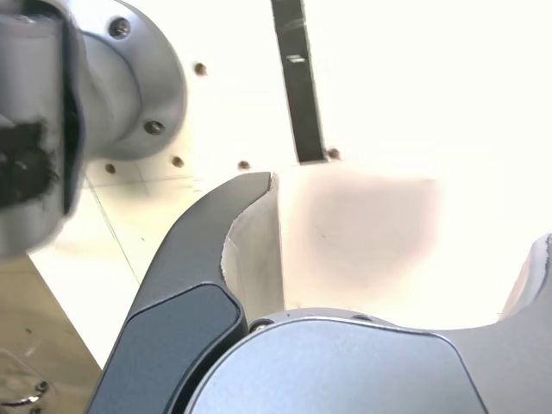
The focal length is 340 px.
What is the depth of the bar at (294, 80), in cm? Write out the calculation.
Real size ≈ 1.8 cm
Endpoints: (285, 82), (313, 78)
Size in pixels = √((313 - 285)² + (82 - 78)²) = 28 px
Depth = focal length × real size / size in pixels = 340 × 1.8 / 28 = 21.9 cm
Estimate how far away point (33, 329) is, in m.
1.574
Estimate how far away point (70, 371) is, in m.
1.705
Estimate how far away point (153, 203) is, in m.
0.279
